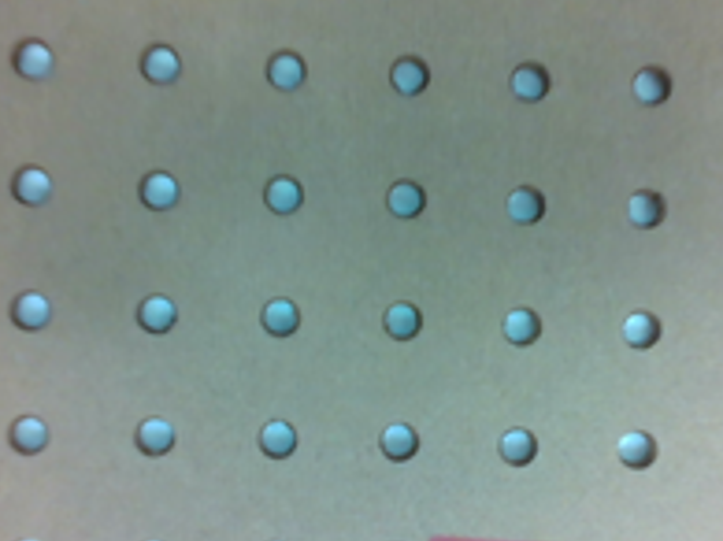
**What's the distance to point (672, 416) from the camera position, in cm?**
23.8 cm

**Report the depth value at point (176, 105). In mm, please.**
236 mm

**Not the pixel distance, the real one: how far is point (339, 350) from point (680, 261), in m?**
0.074 m

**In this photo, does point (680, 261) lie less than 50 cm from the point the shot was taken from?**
yep

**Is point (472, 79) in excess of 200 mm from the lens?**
yep

